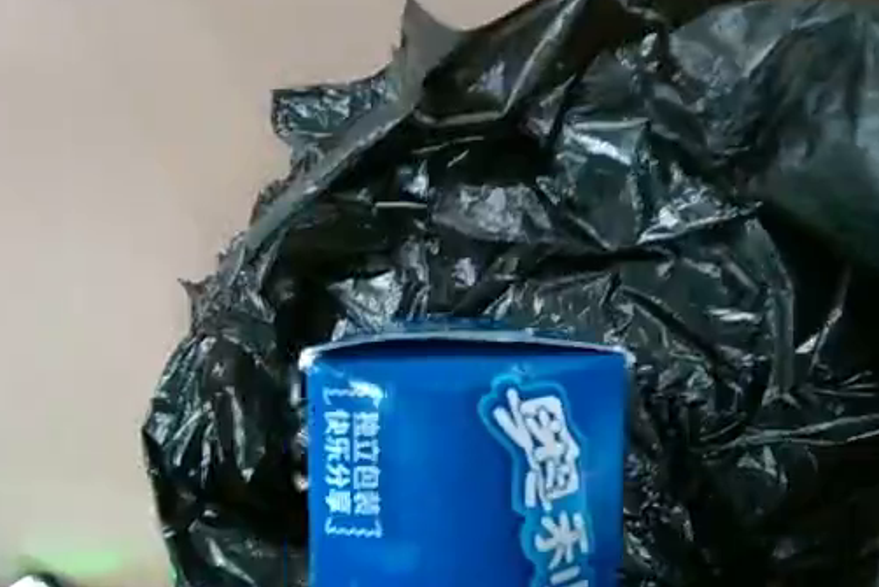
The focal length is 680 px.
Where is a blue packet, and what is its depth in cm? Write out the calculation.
Pixel: (466, 447)
Edge pixels: (310, 545), (620, 545)
Size in pixels = 620 − 310 = 310 px
Real size ≈ 4.5 cm
Depth = focal length × real size / size in pixels = 680 × 4.5 / 310 = 9.9 cm
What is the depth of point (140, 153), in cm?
34.4
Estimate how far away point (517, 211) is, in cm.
23.4
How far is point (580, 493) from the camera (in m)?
0.097
